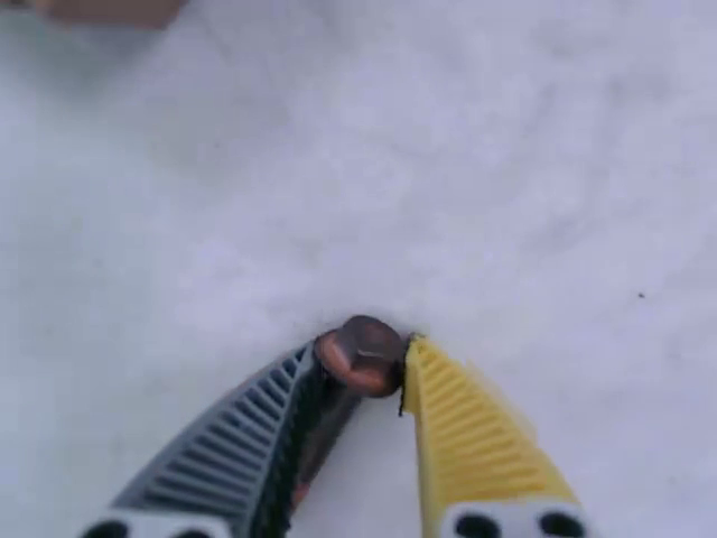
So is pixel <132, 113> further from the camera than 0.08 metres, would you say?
Yes.
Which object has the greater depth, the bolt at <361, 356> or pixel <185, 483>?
The bolt at <361, 356>, it's more distant.
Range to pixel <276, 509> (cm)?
Somewhere near 8.4 centimetres.
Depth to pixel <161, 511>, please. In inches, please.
3.1 inches from the camera.
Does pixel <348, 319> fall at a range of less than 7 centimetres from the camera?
No.
